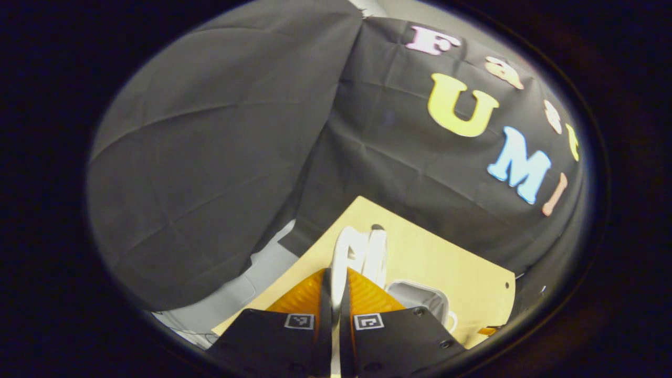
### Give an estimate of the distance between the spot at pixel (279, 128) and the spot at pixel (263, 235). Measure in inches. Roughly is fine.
About 31 in, straight-line.

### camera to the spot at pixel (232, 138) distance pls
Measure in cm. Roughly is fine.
I'd say 53 cm.

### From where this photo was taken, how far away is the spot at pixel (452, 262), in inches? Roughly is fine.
It's 21 in away.

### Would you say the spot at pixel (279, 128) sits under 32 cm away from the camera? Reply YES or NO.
NO.

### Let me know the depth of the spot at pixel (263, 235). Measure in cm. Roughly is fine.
Looks like 105 cm.

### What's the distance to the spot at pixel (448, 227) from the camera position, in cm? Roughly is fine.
Approximately 80 cm.

